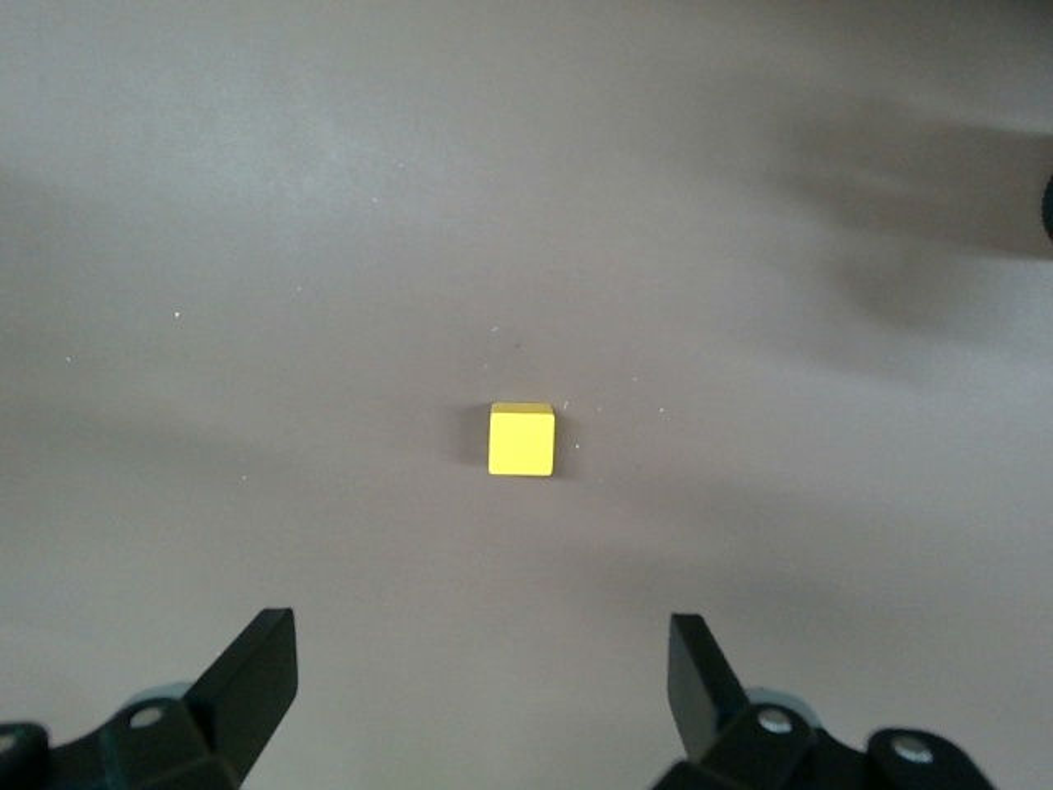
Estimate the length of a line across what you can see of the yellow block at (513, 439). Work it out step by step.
Real size ≈ 5.0 cm
Endpoints: (489, 439), (553, 439)
Size in the image = 553 − 489 = 64 px
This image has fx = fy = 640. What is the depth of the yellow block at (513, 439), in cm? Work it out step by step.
Distance = focal length × real size / size in the image = 640 × 5.0 / 64 = 50.0 cm
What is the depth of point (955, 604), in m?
0.569
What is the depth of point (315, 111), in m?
0.503
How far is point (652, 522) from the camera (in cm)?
55.8
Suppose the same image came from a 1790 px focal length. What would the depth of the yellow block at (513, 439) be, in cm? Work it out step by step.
Distance = focal length × real size / size in the image = 1790 × 5.0 / 64 = 139.8 cm
